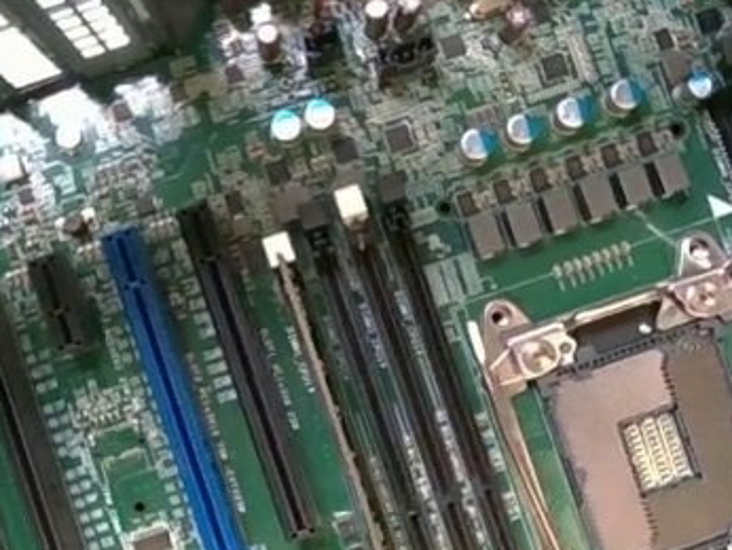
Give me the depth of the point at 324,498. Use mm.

Approximately 221 mm.

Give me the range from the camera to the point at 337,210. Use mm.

Approximately 223 mm.

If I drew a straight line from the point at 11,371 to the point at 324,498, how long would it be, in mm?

Approximately 90 mm.

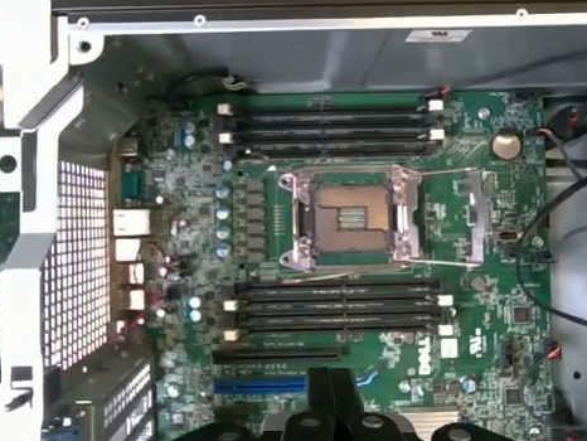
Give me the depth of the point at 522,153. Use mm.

Approximately 362 mm.

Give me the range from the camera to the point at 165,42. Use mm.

Approximately 254 mm.

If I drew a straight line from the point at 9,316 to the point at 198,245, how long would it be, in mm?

Approximately 163 mm.

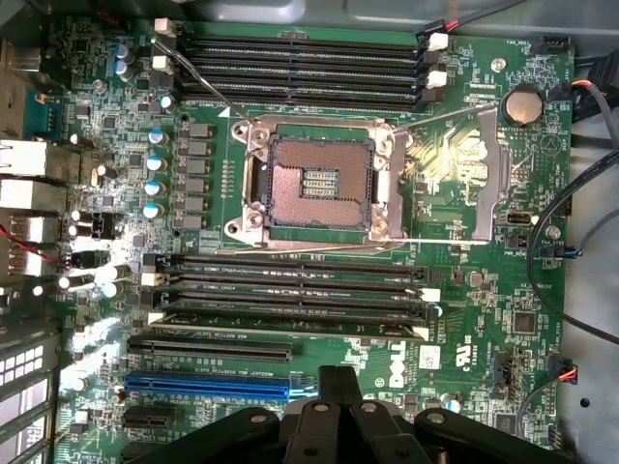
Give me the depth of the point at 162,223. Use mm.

Approximately 219 mm.

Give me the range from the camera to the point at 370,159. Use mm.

Approximately 216 mm.

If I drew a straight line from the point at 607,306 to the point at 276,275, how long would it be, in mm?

Approximately 201 mm.

